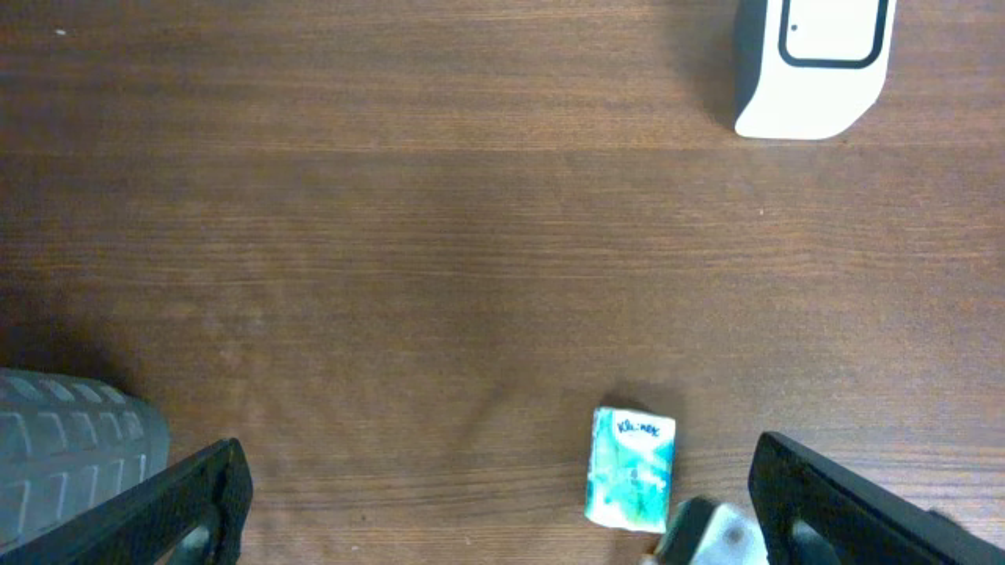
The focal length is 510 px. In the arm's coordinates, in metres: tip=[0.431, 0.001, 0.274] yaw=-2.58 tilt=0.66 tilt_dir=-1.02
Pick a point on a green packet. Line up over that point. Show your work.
Green packet: at (633, 433)
Where the gripper would land: (496, 409)
Offset right in the picture ≈ 0.092 m
Offset up in the picture ≈ -0.014 m
Picture right, in the arm's axes = (cos(yaw), sin(yaw)) = (cos(-2.58), sin(-2.58)) = (-0.846, -0.533)
Picture up, in the arm's axes = (-sin(yaw), cos(yaw)) = (0.533, -0.846)
Move = offset right × picture right + offset up × picture up = 0.092 × (-0.846, -0.533) + (-0.014) × (0.533, -0.846) = (-0.085, -0.037) m
Target = tip + move = (0.431, 0.001) + (-0.085, -0.037) = (0.346, -0.036) m
Distance to move = √((-0.085)² + (-0.037)²) = 0.093 m
Lined up to begin with (within 0.02 m)? 0.093 ≥ 0.02, so no
